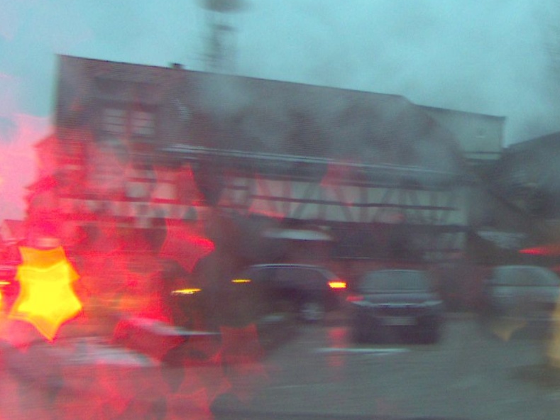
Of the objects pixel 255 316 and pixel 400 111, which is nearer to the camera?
pixel 255 316

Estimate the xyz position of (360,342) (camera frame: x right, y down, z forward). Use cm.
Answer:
(136, 211, 1142)

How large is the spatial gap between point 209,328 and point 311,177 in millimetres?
22033

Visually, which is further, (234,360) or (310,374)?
(234,360)

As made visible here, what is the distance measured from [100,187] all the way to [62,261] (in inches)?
468

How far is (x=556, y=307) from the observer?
13.6 m

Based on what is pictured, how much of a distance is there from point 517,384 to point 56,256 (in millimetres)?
18468

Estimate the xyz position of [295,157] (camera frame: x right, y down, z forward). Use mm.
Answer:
(748, -2246, 31189)

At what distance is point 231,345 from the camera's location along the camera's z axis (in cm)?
1007

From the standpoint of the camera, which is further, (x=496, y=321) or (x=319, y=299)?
(x=319, y=299)

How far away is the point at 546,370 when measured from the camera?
8.76 metres

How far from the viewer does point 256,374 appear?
8.52 meters

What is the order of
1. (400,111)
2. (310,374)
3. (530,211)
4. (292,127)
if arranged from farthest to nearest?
1. (400,111)
2. (292,127)
3. (530,211)
4. (310,374)

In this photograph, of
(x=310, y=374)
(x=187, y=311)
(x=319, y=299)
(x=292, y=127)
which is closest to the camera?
(x=310, y=374)

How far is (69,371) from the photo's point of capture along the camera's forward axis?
28.6 ft

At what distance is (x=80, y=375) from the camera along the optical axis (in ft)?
28.1

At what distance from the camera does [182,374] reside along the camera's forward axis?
8.53 metres

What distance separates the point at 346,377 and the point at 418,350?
2.65 metres

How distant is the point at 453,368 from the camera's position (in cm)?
901

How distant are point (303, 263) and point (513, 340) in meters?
8.98

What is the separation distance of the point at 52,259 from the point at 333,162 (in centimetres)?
1243

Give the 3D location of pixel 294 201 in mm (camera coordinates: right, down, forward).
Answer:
(679, -350, 31420)

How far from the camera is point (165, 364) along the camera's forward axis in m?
9.27
